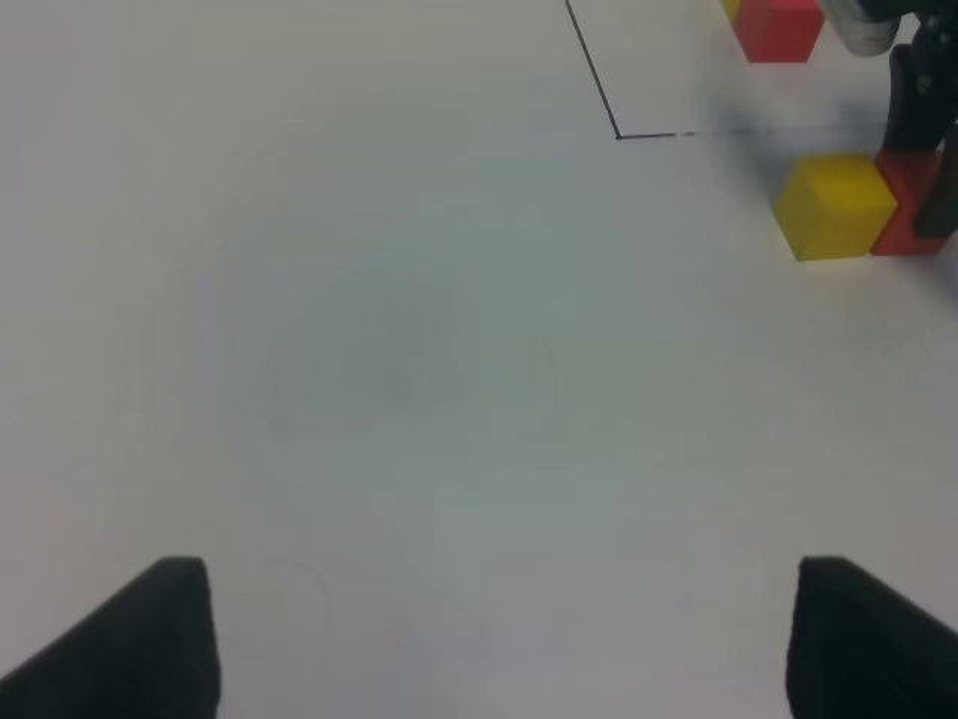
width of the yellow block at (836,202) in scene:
0.06 m.
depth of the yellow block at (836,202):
0.46 m.
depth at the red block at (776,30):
0.58 m.
